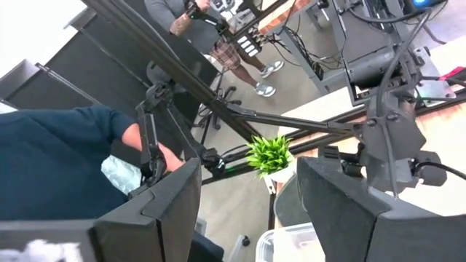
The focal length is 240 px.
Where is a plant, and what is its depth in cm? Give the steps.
Position in the image: (269, 153)
Edges: (247, 157), (290, 156)
Apparent size = √((290 − 247)² + (157 − 156)²) = 43 px
True size ≈ 11.3 cm
Depth = focal length × true size ÷ apparent size = 240 × 11.3 ÷ 43 = 63.1 cm
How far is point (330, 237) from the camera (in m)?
0.079
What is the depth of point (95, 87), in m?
2.224
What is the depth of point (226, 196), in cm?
214.0
